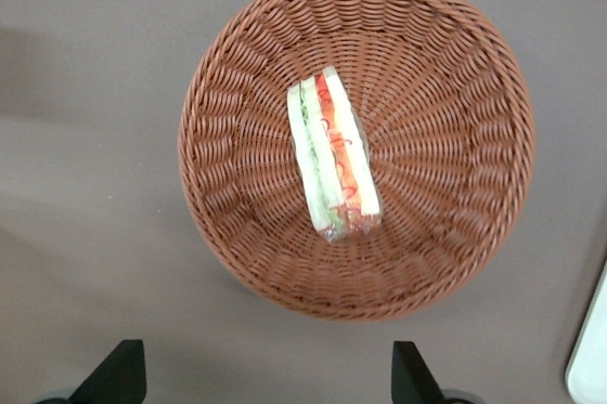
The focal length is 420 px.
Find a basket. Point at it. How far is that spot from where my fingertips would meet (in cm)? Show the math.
Where the fingertips would meet: pixel (271, 347), depth ~ 16.3 cm
Basket: pixel (431, 76), depth ~ 37.1 cm
Ahead = object depth - fingertip depth = 37.1 - 16.3 = 20.8 cm
Right of the fingertips ~ 12.6 cm
Down from the fingertips ~ -17.3 cm
Total distance = sqrt(ahead**2 + right**2 + down**2) = sqrt(20.8**2 + 12.6**2 + (-17.3)**2) = 29.8 cm
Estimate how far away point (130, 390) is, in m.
0.136
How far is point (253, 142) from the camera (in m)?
0.396
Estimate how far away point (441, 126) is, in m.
0.375
